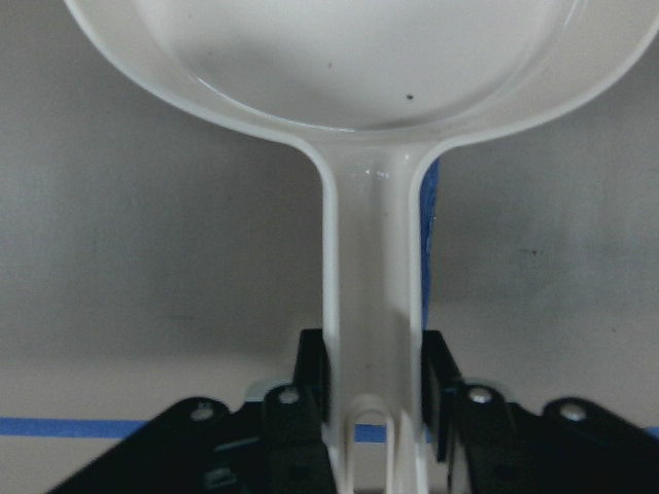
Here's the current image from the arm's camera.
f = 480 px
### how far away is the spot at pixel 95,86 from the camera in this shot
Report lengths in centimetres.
Approximately 21.3 centimetres.

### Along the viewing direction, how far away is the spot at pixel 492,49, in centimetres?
Approximately 18.8 centimetres.

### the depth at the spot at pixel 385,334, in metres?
Approximately 0.145 metres.

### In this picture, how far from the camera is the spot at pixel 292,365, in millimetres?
Approximately 225 millimetres.

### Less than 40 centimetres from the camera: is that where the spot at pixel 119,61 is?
Yes.

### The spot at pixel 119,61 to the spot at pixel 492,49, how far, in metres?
Approximately 0.137 metres.

